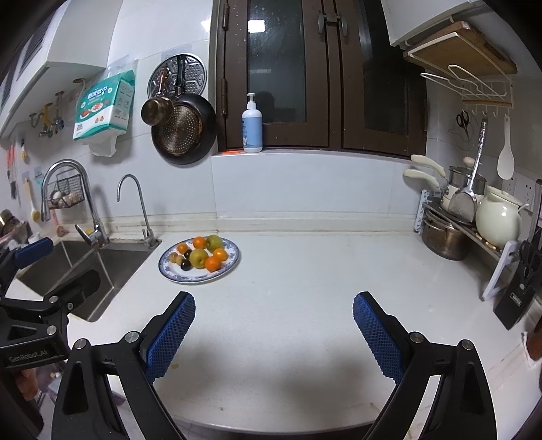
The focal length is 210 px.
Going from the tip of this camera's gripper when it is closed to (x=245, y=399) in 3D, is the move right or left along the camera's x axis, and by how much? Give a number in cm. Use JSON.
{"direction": "left", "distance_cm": 3.9}

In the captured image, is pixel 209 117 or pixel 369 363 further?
pixel 209 117

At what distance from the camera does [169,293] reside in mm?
407

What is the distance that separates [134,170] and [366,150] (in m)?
0.811

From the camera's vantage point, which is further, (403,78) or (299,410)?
(403,78)

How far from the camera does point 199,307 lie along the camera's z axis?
0.376 metres

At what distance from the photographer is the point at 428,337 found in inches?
10.62

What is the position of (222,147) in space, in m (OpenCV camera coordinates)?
(-0.169, -0.282, 0.633)

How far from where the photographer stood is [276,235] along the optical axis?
0.656m

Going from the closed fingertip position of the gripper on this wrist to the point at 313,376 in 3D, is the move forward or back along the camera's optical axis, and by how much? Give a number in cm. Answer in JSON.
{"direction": "forward", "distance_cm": 11.7}

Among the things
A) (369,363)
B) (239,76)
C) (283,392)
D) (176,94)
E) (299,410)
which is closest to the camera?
(299,410)

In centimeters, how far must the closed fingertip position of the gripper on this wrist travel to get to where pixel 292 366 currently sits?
21.4

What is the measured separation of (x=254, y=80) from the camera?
0.540 meters

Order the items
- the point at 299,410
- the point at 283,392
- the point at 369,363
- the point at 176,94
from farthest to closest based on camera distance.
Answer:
the point at 176,94
the point at 369,363
the point at 283,392
the point at 299,410

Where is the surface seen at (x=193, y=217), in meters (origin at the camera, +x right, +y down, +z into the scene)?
(-0.273, -0.053, 0.673)

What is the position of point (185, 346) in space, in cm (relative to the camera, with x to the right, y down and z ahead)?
(-14.8, 19.0, 29.0)

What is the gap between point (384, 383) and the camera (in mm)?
215

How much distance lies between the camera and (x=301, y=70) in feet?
1.704

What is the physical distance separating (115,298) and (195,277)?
0.217 meters

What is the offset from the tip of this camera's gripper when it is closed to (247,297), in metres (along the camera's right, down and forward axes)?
(-0.056, 0.094, 0.278)

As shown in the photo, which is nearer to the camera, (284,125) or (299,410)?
(299,410)

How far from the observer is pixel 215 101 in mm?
547

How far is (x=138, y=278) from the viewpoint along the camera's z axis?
44.7 centimetres

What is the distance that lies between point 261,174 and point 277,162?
0.059 metres

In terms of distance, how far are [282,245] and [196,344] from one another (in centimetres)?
36.7

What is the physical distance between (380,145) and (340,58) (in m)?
0.333

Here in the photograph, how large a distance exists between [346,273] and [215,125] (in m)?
0.534
